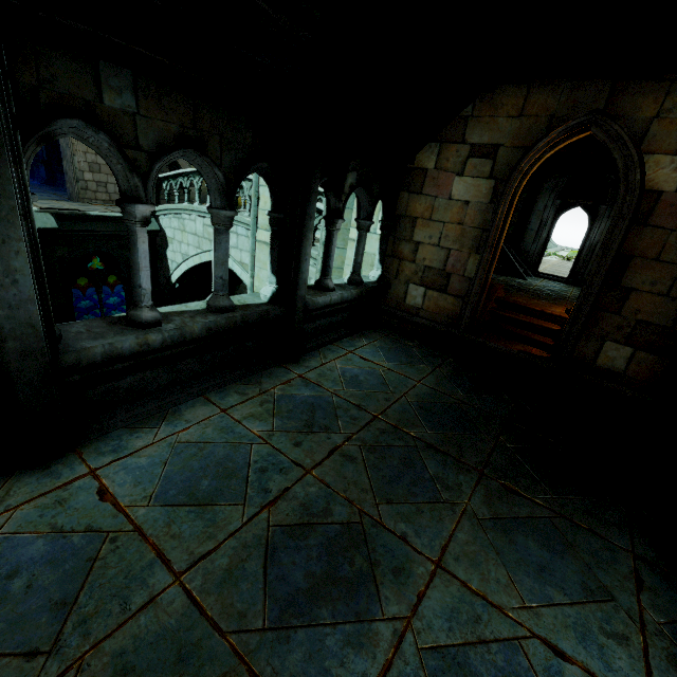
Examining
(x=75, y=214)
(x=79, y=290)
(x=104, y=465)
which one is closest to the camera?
(x=104, y=465)

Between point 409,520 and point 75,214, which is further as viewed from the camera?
point 75,214

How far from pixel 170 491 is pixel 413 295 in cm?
598

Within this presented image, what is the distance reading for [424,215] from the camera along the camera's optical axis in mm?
6961

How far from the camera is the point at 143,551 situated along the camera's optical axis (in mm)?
2461

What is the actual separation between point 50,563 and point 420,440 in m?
3.49

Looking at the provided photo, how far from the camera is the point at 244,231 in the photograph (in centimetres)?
1062

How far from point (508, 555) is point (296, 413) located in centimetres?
257

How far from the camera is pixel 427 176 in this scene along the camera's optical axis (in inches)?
266

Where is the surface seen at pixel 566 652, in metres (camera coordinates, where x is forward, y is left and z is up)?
(2.28, -1.53, -2.11)

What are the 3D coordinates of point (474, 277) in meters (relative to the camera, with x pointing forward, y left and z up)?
(6.52, -2.62, 1.17)

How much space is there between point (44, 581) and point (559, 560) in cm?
388

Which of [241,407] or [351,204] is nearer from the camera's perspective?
[241,407]

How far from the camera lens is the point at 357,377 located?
5.36m

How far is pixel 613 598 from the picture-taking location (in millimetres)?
2668

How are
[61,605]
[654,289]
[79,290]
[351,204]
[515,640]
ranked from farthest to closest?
[79,290] → [351,204] → [654,289] → [515,640] → [61,605]

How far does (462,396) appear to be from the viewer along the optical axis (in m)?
5.30

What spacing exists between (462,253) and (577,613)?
5.64 metres

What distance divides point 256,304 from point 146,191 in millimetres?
2028

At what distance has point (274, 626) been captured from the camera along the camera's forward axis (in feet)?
7.09

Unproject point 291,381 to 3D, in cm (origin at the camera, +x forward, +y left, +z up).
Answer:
(494, 69, -62)

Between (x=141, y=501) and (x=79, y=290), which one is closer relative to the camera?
(x=141, y=501)

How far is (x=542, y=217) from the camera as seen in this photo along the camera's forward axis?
11.6 metres
